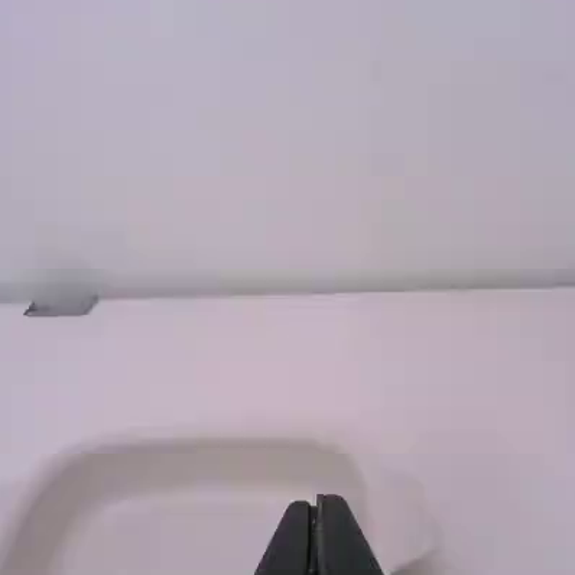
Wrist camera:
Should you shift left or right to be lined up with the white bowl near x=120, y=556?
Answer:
Left
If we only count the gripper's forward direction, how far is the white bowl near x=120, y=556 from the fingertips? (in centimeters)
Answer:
15.3 centimeters
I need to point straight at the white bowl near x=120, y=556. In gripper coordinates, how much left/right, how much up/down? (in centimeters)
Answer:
Left by 10.8 centimeters, down by 18.0 centimeters
